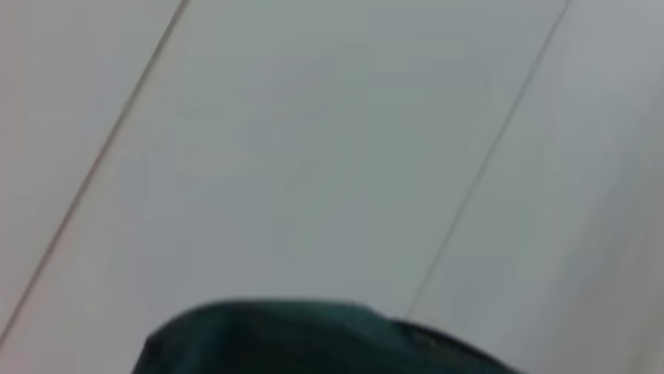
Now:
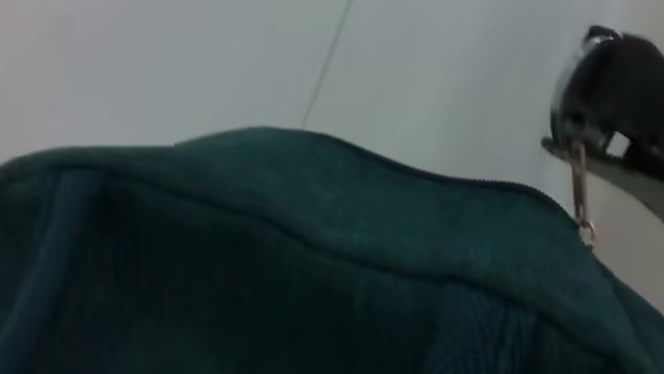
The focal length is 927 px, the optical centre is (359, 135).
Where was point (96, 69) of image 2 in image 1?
[250, 234]
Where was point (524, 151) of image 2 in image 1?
[625, 340]
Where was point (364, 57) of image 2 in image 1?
[479, 238]
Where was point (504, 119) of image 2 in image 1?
[608, 307]
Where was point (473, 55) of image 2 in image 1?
[583, 244]
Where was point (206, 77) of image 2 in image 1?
[338, 247]
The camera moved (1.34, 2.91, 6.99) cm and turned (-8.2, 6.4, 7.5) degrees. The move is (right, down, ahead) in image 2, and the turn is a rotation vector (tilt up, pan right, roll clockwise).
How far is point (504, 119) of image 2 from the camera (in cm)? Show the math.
Match in image 1: (608, 307)
Lens distortion: small
With the camera's turn undone = (608, 307) rotated by (8.2, -6.4, -7.5) degrees = (508, 144)
Parallax in y = 144 - 119 = 25 px
Pixels from centre = 144 - 135 = 9 px
Depth = (focal length * move down - pixels from centre * move ahead) / parallax = (927 * 2.91 - 9 * 6.99) / 25 = (2697.57 - 62.91) / 25 = 2634.66 / 25 = 105.4 cm
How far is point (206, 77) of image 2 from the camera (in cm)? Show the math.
Match in image 1: (338, 247)
Lens distortion: small
With the camera's turn undone = (338, 247) rotated by (8.2, -6.4, -7.5) degrees = (241, 123)
Parallax in y = 123 - 77 = 46 px
Pixels from centre = 123 - 135 = -12 px
Depth = (focal length * move down - pixels from centre * move ahead) / parallax = (927 * 2.91 - (-12) * 6.99) / 46 = (2697.57 - (-83.88)) / 46 = 2781.45 / 46 = 60.5 cm
